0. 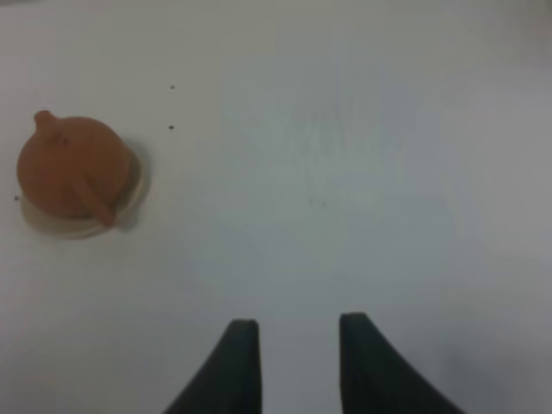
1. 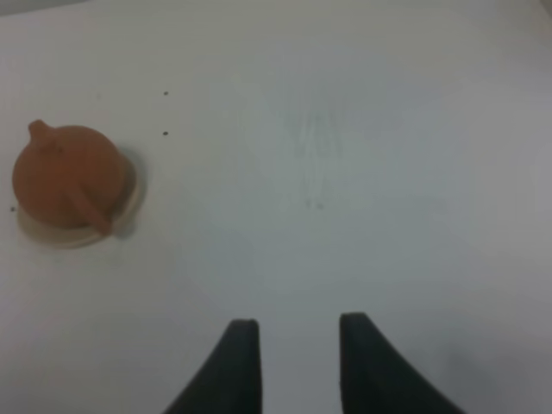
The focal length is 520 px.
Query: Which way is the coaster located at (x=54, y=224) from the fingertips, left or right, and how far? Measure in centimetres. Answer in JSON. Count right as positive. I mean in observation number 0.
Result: {"right_cm": -18.5}
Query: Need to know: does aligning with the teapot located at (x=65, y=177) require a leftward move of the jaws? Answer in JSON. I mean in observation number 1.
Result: {"value": true}
